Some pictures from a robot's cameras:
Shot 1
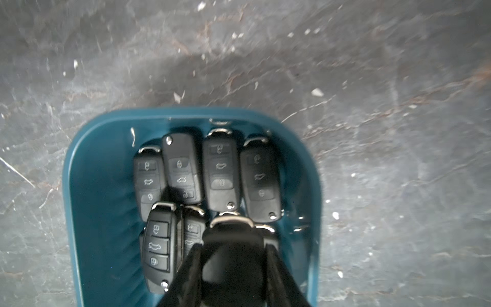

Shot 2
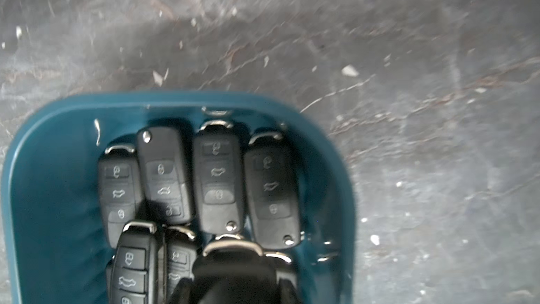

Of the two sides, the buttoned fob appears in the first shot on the left.
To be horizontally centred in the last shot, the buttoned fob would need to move right.
